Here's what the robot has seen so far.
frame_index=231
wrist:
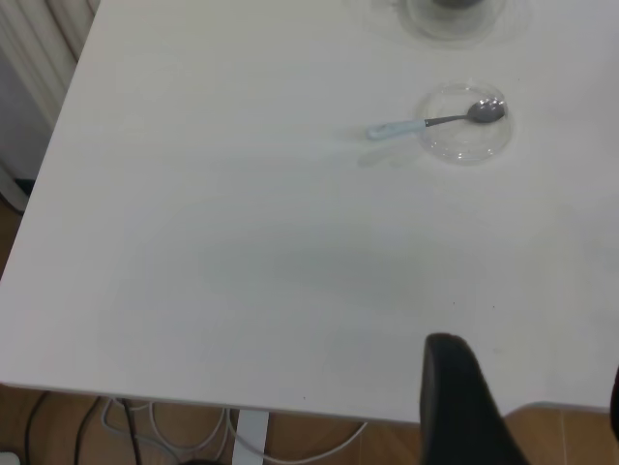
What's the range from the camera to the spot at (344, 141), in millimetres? 555
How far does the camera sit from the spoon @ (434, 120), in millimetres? 558
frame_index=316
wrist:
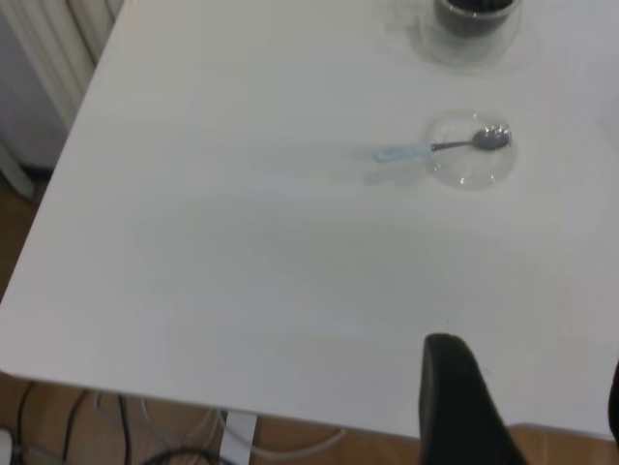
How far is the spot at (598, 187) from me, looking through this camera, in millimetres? 555
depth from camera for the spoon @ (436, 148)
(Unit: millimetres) 568
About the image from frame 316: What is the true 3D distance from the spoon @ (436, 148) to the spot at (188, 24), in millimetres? 300
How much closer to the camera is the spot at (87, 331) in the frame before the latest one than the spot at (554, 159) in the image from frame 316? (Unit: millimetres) 87
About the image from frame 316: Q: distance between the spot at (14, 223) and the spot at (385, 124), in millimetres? 1246
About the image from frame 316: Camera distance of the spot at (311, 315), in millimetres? 504
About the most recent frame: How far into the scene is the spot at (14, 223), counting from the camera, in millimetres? 1514
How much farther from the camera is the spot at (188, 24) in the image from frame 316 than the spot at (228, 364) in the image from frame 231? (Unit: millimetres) 179
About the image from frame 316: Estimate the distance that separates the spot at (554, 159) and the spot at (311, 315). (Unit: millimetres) 277
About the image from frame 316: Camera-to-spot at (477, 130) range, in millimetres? 583
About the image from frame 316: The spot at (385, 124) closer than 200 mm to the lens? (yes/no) no
